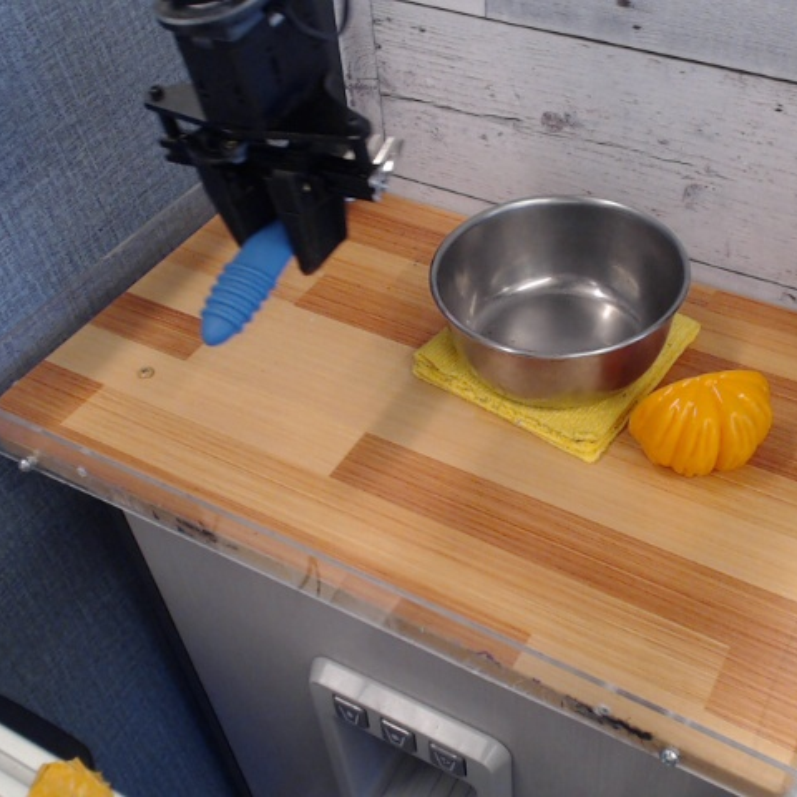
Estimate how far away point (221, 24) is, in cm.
33.1
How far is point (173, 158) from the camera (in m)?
0.409
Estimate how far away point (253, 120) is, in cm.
36.1
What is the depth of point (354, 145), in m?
0.359
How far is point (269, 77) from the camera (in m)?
0.358
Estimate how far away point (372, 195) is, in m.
0.371
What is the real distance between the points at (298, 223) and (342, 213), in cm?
2.6
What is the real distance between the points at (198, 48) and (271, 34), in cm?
2.6
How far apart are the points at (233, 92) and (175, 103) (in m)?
0.043
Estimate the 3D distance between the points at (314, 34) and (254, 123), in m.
0.043
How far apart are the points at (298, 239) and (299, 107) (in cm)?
5.1
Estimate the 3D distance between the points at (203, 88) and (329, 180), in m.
0.054
